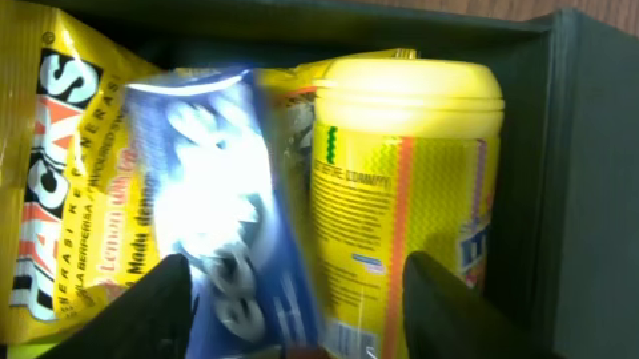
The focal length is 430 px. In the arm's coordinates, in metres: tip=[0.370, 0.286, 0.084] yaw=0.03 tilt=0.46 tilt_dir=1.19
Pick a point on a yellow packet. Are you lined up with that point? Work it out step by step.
Yellow packet: at (43, 229)
Where the gripper would land: (282, 271)
Offset right in the picture ≈ -0.069 m
Offset up in the picture ≈ 0.003 m
Picture right, in the arm's axes = (cos(yaw), sin(yaw)) = (cos(0.03), sin(0.03)) = (1.000, 0.030)
Picture up, in the arm's axes = (-sin(yaw), cos(yaw)) = (-0.030, 1.000)
Move = offset right · picture right + offset up · picture up = -0.069 · (1.000, 0.030) + 0.003 · (-0.030, 1.000) = (-0.069, 0.001) m
Target = tip + move = (0.370, 0.286) + (-0.069, 0.001) = (0.301, 0.287) m
Distance to move = √((-0.069)² + 0.001²) = 0.069 m
Lined up (within 0.02 m)? 0.069 ≥ 0.02, so no
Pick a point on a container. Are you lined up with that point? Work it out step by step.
Container: at (409, 112)
Where the gripper would land: (282, 271)
Offset right in the picture ≈ 0.030 m
Offset up in the picture ≈ 0.039 m
Picture right, in the arm's axes = (cos(yaw), sin(yaw)) = (cos(0.03), sin(0.03)) = (1.000, 0.030)
Picture up, in the arm's axes = (-sin(yaw), cos(yaw)) = (-0.030, 1.000)
Move = offset right · picture right + offset up · picture up = 0.030 · (1.000, 0.030) + 0.039 · (-0.030, 1.000) = (0.029, 0.040) m
Target = tip + move = (0.370, 0.286) + (0.029, 0.040) = (0.399, 0.326) m
Distance to move = √(0.029² + 0.040²) = 0.049 m
Lined up (within 0.02 m)? 0.049 ≥ 0.02, so no
